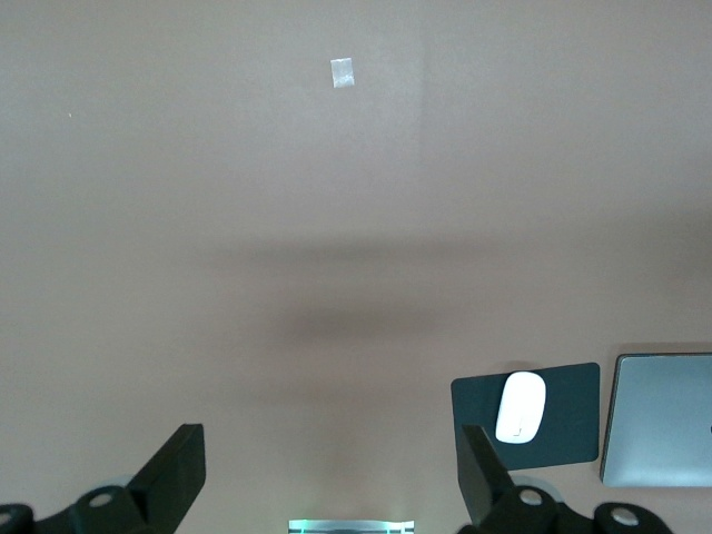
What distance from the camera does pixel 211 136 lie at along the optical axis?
51.6cm

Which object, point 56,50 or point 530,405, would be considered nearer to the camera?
point 56,50

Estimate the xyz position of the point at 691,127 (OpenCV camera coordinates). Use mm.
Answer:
(393, -171, 507)

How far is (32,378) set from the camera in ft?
1.993

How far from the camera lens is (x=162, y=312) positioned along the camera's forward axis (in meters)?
0.578

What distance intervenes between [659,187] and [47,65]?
74.4 centimetres

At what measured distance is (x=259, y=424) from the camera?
2.043 ft

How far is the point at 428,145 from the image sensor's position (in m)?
0.516

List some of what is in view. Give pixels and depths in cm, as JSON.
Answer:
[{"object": "mouse", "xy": [521, 407], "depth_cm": 59.2}, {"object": "laptop", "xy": [662, 416], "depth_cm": 60.8}]

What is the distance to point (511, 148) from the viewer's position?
51.6cm

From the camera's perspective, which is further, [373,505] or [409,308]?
[373,505]

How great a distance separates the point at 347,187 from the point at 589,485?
1.874 feet

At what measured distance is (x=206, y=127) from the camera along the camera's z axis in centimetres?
51.3

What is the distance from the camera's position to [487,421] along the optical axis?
0.616 m

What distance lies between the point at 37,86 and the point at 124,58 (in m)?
0.111

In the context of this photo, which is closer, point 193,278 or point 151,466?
point 151,466

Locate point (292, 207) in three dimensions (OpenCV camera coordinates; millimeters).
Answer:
(-84, -80, 538)

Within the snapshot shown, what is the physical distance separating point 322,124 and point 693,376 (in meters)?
0.603
